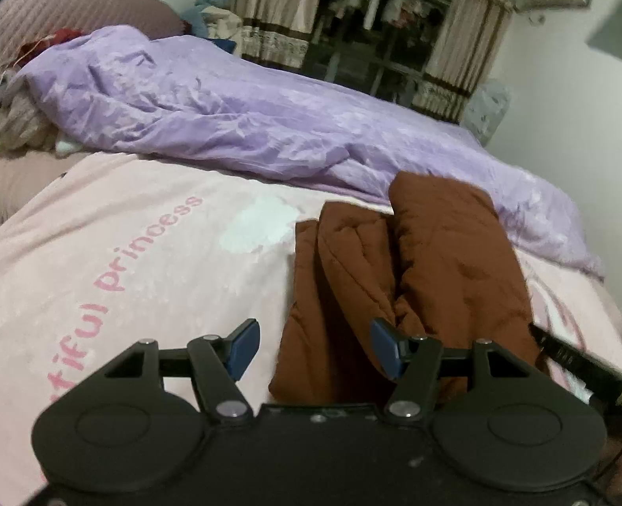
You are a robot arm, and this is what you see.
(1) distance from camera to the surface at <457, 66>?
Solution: 190.8 cm
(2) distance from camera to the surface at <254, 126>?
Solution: 49.1 cm
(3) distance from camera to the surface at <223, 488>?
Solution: 3.6 cm
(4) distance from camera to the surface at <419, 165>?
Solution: 55.1 cm
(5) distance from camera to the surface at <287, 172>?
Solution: 47.7 cm
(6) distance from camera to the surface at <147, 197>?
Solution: 35.0 cm
